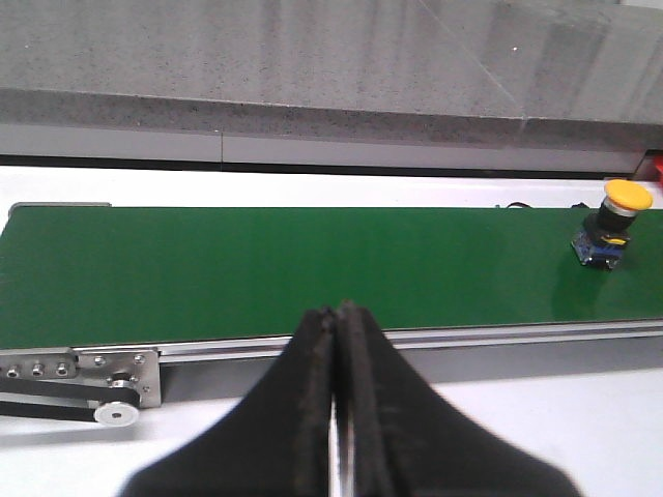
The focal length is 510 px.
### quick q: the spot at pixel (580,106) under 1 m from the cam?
yes

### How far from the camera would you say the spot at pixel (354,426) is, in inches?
It's about 3.1 in away.

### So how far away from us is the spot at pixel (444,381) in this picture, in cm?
I'd estimate 43.2 cm.

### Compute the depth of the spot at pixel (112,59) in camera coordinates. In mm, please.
Close to 616 mm.

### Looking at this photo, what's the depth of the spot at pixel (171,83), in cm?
58.9 cm from the camera.

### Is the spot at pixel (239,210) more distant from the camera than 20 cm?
yes

